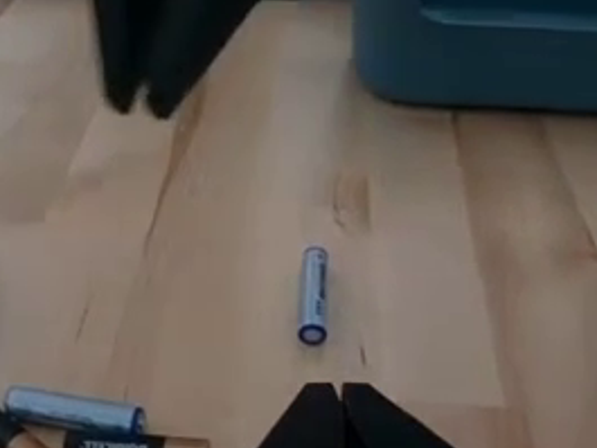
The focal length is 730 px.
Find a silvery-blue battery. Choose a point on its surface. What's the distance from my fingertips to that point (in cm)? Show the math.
Where the fingertips would meet: pixel (334, 418), depth ≈ 11.0 cm
Silvery-blue battery: pixel (48, 408), depth ≈ 22.3 cm
Ahead = object depth − fingertip depth = 22.3 − 11.0 = 11.3 cm
Right of the fingertips ≈ -7.7 cm
Down from the fingertips ≈ 1.7 cm
Distance = √(ahead² + right² + down²) = √(11.3² + (-7.7)² + 1.7²) = 13.8 cm
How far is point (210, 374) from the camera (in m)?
0.245
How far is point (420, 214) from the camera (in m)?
0.313
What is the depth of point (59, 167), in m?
0.339
